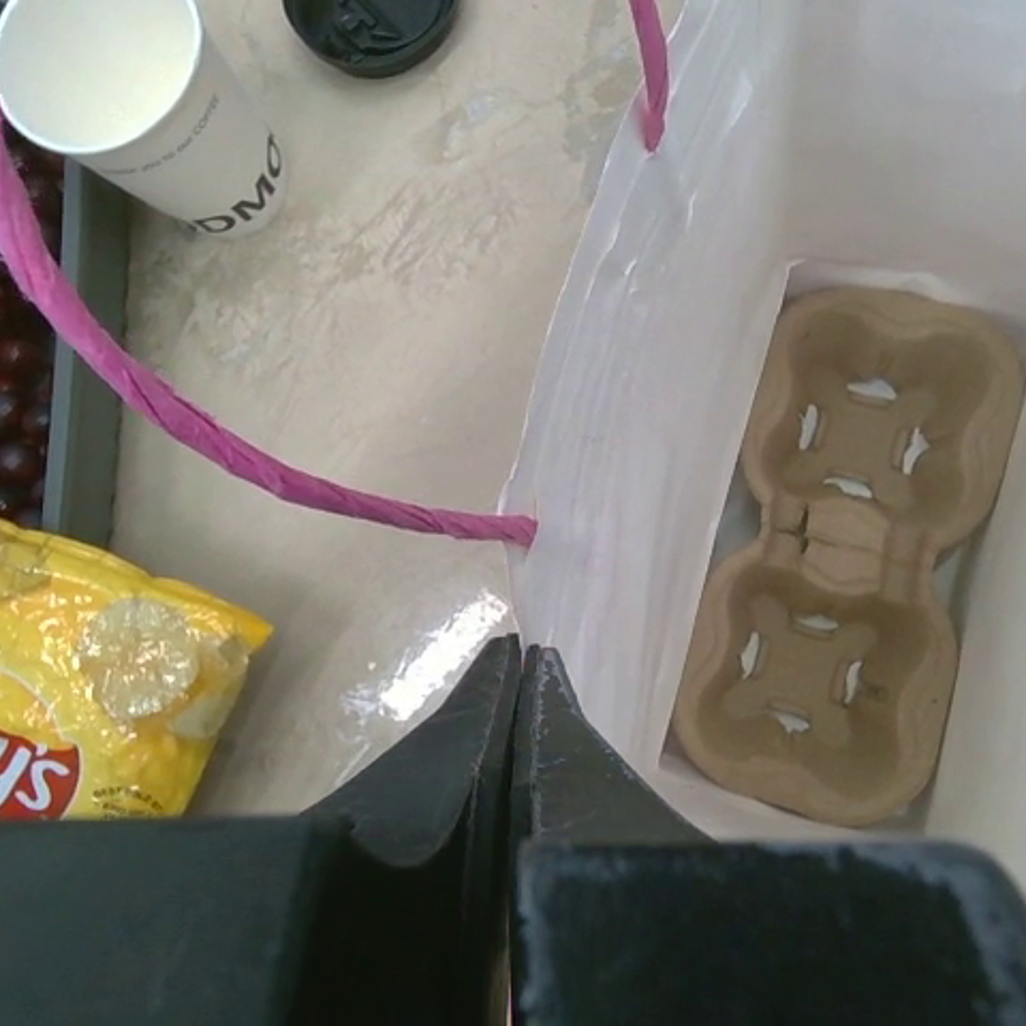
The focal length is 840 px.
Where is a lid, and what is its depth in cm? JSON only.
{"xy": [364, 37], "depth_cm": 43.0}
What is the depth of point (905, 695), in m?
0.297
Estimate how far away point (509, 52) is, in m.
0.426
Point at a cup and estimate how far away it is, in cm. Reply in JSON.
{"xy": [120, 86], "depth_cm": 33.0}
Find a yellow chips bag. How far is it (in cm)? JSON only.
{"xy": [54, 682], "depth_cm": 33.0}
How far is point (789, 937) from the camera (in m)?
0.030
